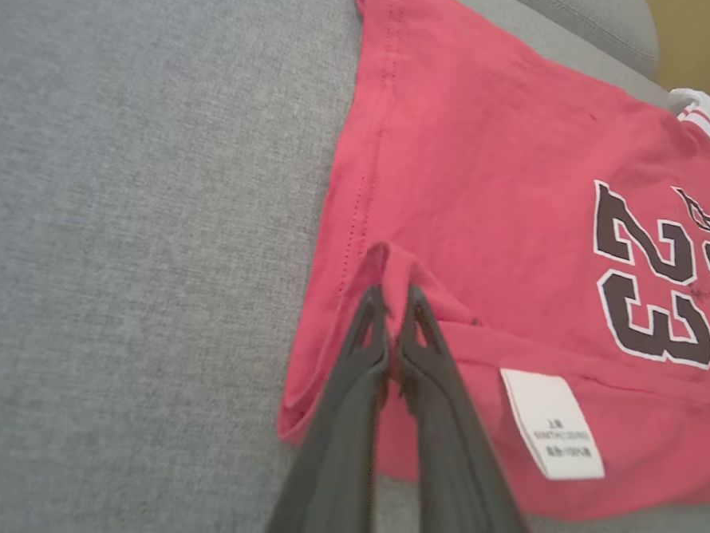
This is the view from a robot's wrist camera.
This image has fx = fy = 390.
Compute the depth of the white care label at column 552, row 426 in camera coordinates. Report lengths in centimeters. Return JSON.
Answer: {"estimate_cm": 11.0}
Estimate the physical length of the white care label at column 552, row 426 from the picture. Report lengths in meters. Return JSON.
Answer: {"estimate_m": 0.034}
